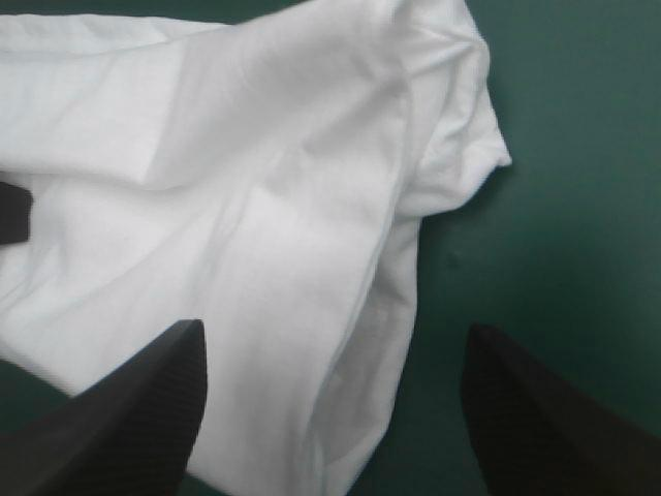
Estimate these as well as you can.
The z-distance from the camera to the spot at pixel column 289, row 260 is 17.3cm.
Measured from the camera, the spot at pixel column 116, row 231 is 21.8cm away.
The spot at pixel column 121, row 390 appears at a camera distance of 8.6cm.
From the look of it, the spot at pixel column 349, row 229 is 17.0cm from the camera.
From the camera's viewpoint, the closer of the spot at pixel column 530, row 169 and the spot at pixel column 129, row 206 is the spot at pixel column 530, row 169.
Relative to the camera, the spot at pixel column 557, row 477 sits at a depth of 7.7cm.
A string stretched from the spot at pixel column 289, row 260 to the spot at pixel column 530, row 169 would measure 8.2cm.
